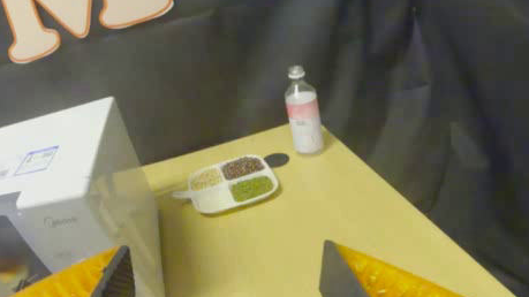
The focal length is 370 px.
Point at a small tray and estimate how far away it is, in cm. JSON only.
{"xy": [233, 182], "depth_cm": 65.5}
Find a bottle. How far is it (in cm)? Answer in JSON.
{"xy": [303, 111], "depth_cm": 66.1}
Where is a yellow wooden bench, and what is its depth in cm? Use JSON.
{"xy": [277, 274], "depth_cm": 43.0}
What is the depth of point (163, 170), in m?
0.782
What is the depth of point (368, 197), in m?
0.526
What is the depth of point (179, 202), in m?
0.653
